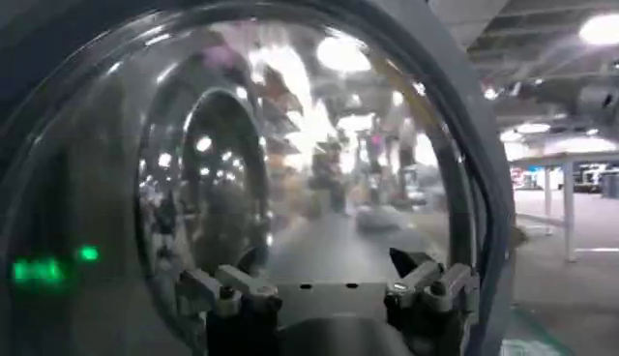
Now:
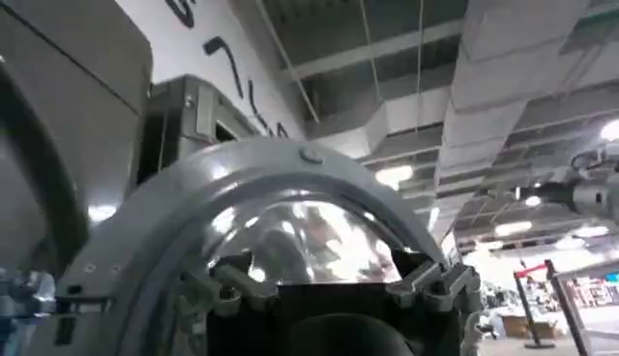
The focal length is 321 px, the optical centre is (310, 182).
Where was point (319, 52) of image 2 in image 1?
out of view
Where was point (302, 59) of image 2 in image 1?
out of view
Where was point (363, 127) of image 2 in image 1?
out of view
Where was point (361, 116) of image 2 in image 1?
out of view
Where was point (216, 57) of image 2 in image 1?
out of view
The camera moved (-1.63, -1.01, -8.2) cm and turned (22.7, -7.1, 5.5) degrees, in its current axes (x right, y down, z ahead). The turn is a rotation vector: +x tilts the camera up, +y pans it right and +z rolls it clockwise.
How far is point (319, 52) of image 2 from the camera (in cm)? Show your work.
In image 1: out of view, so can't triangulate
Estimated depth ≈ 455.8 cm
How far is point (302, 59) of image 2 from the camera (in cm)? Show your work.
In image 1: out of view, so can't triangulate
Estimated depth ≈ 460.7 cm
